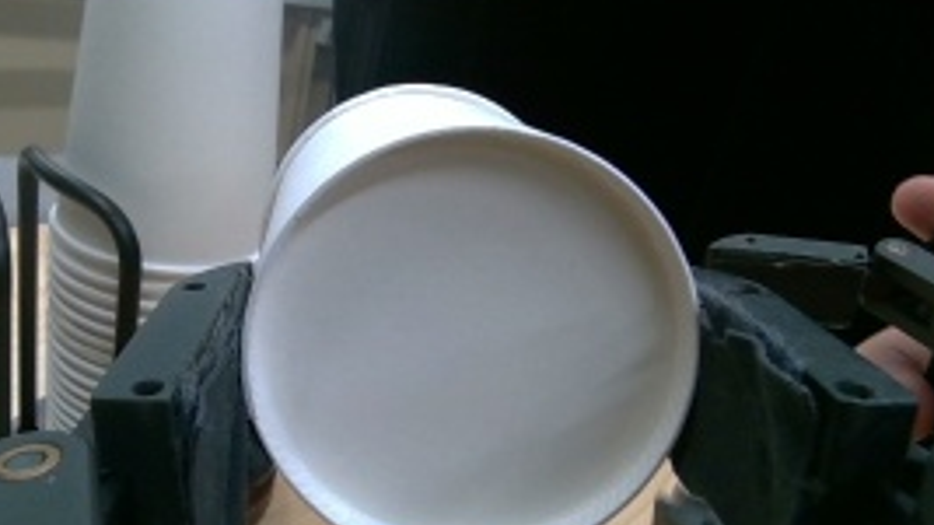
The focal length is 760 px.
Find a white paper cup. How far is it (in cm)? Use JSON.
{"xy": [470, 344], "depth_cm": 9.5}
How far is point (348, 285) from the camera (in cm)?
9.3
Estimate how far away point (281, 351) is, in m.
0.094
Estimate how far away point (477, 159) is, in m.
0.090
